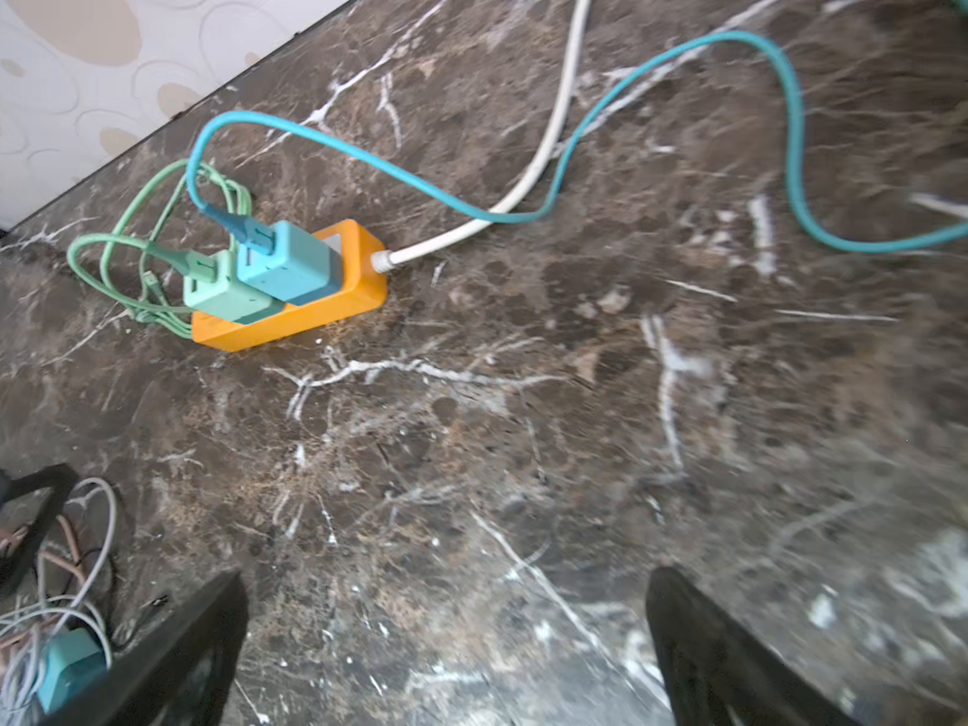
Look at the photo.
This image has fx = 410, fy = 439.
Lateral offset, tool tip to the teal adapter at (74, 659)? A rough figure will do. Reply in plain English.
Best guess: 282 mm to the left.

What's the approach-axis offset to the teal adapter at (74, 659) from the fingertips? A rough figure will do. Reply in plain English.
Approximately 121 mm.

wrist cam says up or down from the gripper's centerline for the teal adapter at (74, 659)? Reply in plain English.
Direction: down.

